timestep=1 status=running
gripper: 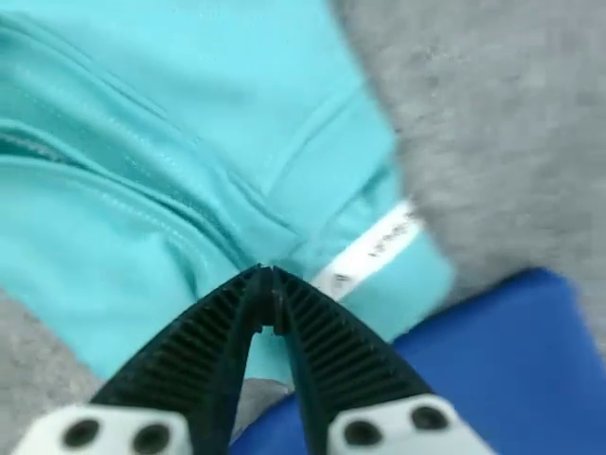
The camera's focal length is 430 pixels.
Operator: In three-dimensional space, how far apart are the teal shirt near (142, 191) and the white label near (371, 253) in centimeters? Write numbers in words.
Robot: eight centimetres
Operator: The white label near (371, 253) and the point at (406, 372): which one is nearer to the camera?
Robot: the point at (406, 372)
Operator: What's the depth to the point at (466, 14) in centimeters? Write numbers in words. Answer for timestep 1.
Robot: twelve centimetres
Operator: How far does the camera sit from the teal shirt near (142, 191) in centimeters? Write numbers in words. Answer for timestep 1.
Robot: thirteen centimetres
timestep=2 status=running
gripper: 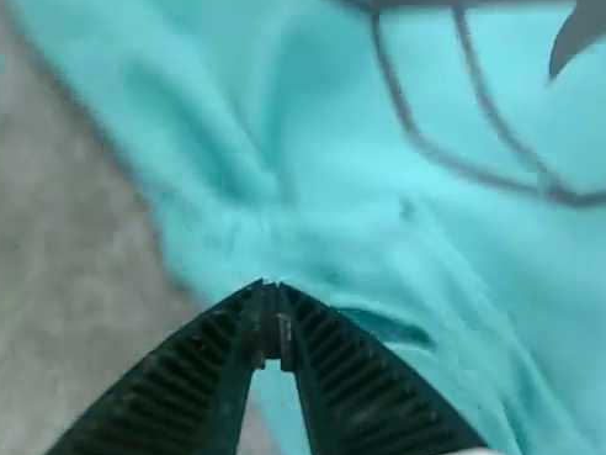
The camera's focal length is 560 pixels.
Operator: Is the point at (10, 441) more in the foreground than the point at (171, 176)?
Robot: nope
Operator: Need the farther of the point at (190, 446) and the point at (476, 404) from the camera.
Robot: the point at (476, 404)
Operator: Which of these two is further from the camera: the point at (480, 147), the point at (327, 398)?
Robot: the point at (480, 147)
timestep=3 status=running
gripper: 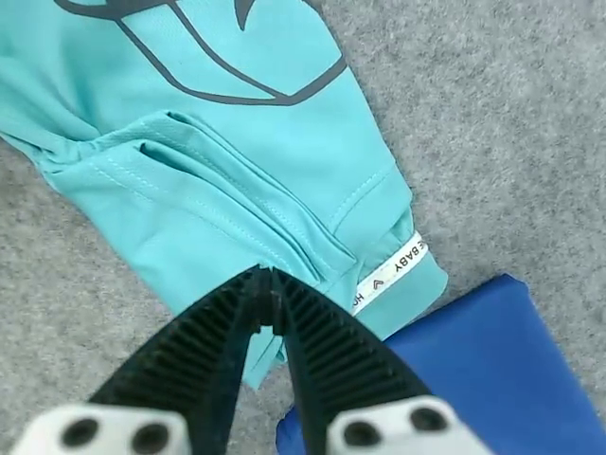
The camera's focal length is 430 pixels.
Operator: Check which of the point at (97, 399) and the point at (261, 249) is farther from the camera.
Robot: the point at (261, 249)
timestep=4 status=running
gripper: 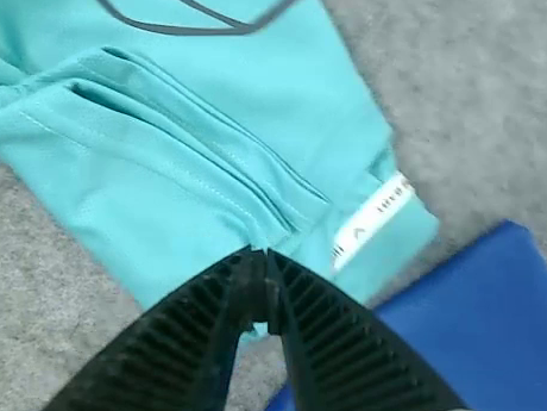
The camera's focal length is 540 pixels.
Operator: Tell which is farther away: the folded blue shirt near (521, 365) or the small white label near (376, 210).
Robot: the folded blue shirt
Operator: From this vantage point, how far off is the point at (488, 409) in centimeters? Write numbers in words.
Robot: twenty-six centimetres
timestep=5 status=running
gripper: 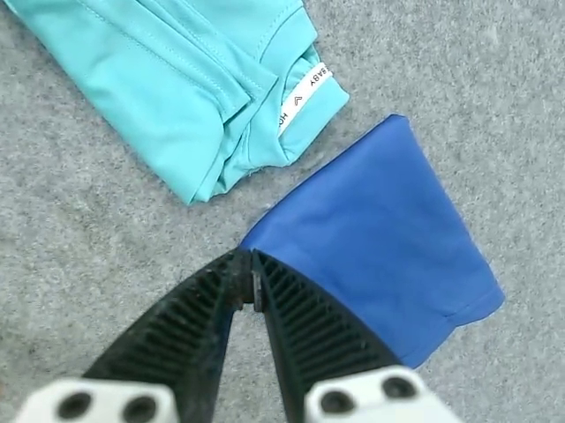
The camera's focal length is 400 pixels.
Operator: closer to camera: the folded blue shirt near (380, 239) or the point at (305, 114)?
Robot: the point at (305, 114)
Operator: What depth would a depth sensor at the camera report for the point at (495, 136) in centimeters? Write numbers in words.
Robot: thirty-one centimetres
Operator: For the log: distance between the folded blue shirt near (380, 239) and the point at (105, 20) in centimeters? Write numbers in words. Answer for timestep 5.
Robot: twenty-two centimetres
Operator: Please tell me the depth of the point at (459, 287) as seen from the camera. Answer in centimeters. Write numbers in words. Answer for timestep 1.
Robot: sixteen centimetres
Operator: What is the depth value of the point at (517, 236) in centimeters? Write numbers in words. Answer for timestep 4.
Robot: twenty-four centimetres
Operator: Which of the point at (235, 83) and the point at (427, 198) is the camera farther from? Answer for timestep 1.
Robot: the point at (427, 198)
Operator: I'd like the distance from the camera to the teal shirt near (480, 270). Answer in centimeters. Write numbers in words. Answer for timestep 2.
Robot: fifteen centimetres
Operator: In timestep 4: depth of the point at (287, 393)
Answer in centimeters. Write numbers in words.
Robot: twenty-five centimetres
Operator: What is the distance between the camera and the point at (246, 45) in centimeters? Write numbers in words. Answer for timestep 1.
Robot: twelve centimetres
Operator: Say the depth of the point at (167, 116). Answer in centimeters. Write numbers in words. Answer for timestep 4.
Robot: twenty-one centimetres
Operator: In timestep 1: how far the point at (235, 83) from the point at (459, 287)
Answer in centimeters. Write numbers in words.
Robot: eleven centimetres
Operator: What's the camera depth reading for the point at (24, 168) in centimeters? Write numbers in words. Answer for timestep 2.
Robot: fifteen centimetres
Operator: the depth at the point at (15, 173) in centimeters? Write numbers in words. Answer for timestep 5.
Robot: twenty-two centimetres
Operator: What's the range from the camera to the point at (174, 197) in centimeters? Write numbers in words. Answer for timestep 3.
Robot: eighteen centimetres
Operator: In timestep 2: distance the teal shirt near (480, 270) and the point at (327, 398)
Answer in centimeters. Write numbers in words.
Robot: seven centimetres
